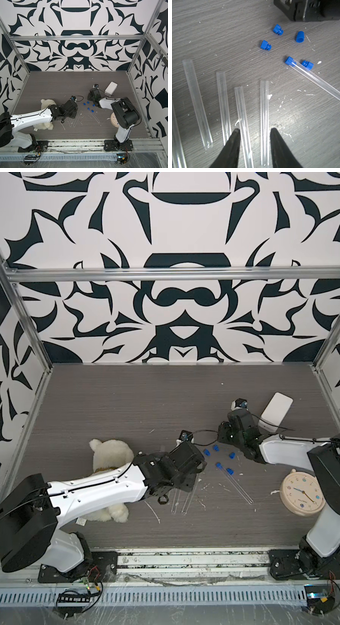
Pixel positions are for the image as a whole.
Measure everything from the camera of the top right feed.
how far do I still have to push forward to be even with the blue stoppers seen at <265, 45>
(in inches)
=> Counting only the direction the gripper points, the blue stoppers seen at <265, 45> is ahead of the jaw tips by 5.3 in.
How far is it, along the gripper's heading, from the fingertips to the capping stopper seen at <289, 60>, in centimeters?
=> The forward offset of the capping stopper seen at <289, 60> from the gripper's fingertips along the gripper's pointing direction is 12.5 cm.
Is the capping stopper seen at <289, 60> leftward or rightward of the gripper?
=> The lateral correction needed for the capping stopper seen at <289, 60> is to the right.
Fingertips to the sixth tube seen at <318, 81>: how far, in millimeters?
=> From the fingertips, the distance to the sixth tube seen at <318, 81> comes to 189 mm.
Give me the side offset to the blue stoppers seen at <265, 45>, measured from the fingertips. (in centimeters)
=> The lateral move that lines the hand up with the blue stoppers seen at <265, 45> is 2.6 cm right.
